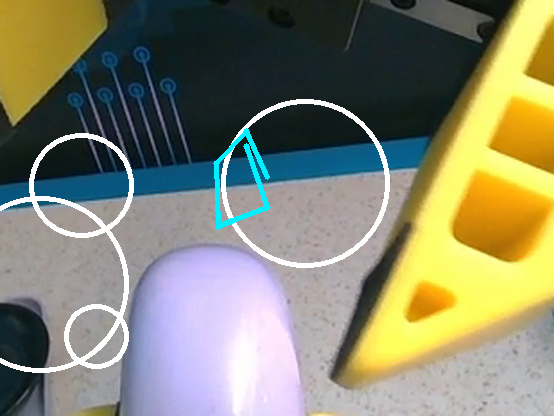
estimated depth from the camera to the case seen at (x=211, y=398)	3 inches.
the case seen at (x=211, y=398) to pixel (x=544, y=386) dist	17 inches.
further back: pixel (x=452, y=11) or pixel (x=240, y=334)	Pixel (x=452, y=11).
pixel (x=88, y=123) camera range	30 inches.
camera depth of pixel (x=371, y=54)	27 inches.
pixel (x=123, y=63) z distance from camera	28 inches.
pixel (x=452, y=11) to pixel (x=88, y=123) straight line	26 inches.
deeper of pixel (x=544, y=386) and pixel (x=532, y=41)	Pixel (x=544, y=386).
